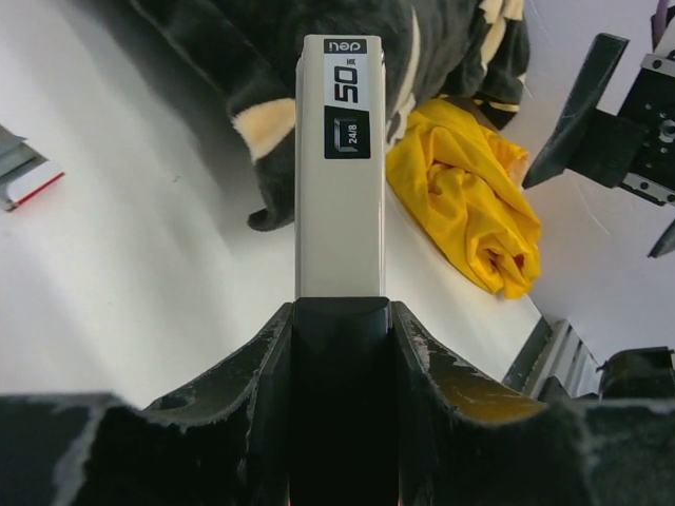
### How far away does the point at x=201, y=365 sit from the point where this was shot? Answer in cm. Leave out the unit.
28.0

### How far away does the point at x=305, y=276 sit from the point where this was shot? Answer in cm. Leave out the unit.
12.5

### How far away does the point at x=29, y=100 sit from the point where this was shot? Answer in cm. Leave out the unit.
29.7

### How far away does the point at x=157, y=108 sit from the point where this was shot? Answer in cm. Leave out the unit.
37.3

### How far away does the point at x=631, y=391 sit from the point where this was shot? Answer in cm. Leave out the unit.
43.1

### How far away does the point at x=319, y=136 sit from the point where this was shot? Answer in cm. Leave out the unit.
13.0

